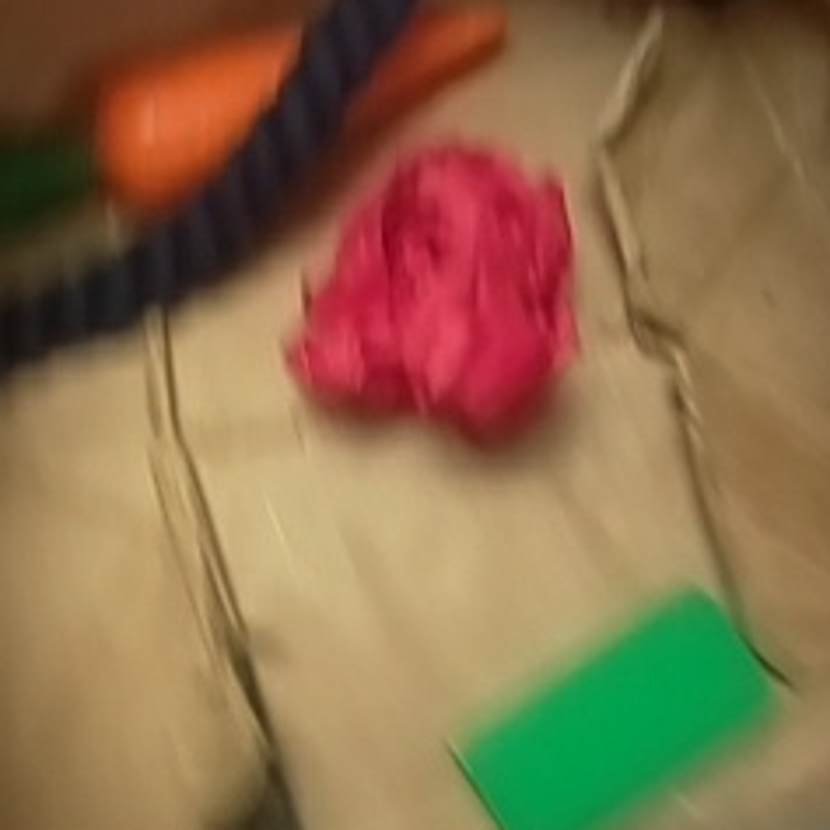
(1) Is the breadth of the green block smaller than 8 centimetres? Return JSON.
Solution: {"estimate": true}
(2) Find the distance between the carrot and the camera. In cm, please. Return JSON.
Solution: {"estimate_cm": 24.6}
(3) Work out how far the carrot @ (x=218, y=99) is from the green block @ (x=618, y=730). In cm, please. Return JSON.
Solution: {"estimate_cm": 15.6}
(4) Give an estimate of the overall length of the green block. In cm, please. Return JSON.
Solution: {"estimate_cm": 6.2}
